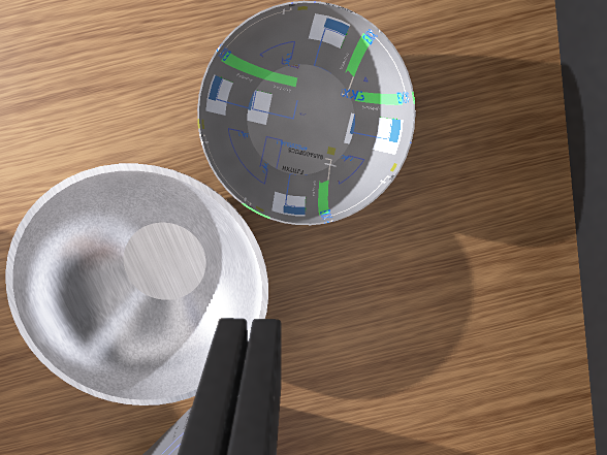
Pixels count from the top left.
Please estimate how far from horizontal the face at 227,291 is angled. Approximately 43°.
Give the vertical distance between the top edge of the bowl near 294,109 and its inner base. Approximately 0.066 m.
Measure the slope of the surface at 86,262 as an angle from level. Approximately 42°.
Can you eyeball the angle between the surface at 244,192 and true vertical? Approximately 9°.
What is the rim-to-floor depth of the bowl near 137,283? Approximately 0.063 m.
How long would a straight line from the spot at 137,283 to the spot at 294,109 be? Approximately 0.195 m.
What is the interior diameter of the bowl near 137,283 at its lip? Approximately 0.168 m.
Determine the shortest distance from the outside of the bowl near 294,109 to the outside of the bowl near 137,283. Approximately 0.007 m.
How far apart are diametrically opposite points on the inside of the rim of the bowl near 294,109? Approximately 0.134 m.
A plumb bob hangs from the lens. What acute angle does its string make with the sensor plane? Approximately 75°.
